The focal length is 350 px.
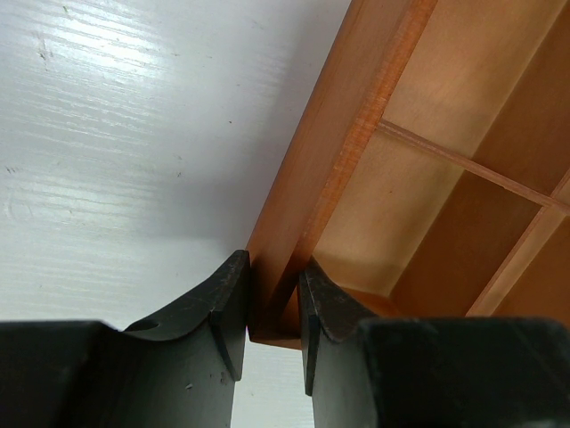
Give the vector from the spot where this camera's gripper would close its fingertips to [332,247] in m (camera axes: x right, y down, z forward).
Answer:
(0.028, -0.002, 0.022)

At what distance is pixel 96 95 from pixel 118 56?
0.017 meters

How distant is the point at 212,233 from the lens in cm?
16.2

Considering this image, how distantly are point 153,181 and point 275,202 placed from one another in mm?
52

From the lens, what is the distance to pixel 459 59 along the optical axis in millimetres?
145

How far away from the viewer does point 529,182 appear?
138 millimetres

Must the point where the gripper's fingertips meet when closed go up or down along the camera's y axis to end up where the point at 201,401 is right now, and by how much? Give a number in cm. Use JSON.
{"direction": "down", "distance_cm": 2.1}

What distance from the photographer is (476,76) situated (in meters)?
0.149

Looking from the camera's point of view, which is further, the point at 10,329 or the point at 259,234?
the point at 259,234

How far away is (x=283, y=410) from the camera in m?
0.226

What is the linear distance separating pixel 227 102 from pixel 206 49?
0.020 meters

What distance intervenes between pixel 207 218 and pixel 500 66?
145 mm

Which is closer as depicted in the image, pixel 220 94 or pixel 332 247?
pixel 220 94

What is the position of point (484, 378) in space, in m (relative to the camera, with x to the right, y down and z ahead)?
(0.018, 0.014, 0.031)

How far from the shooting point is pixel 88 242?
0.496 feet

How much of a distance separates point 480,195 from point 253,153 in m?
0.103

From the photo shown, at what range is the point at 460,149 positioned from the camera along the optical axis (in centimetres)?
16.3

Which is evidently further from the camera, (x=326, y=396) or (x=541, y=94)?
(x=541, y=94)

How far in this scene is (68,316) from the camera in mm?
164

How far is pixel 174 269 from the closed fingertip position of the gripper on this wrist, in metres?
0.052

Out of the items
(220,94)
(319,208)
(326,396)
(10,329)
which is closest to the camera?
(10,329)

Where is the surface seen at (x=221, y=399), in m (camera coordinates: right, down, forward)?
(-0.016, 0.045, 0.086)

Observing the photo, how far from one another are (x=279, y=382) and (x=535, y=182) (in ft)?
0.568

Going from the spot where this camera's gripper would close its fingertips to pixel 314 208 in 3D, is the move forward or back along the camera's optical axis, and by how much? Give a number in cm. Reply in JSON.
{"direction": "back", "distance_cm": 3.8}

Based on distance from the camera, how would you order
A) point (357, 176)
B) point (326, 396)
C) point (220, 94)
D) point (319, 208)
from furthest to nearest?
point (357, 176)
point (220, 94)
point (319, 208)
point (326, 396)

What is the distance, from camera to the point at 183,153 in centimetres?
14.5

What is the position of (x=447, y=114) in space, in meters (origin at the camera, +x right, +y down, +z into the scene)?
(0.071, -0.046, 0.154)
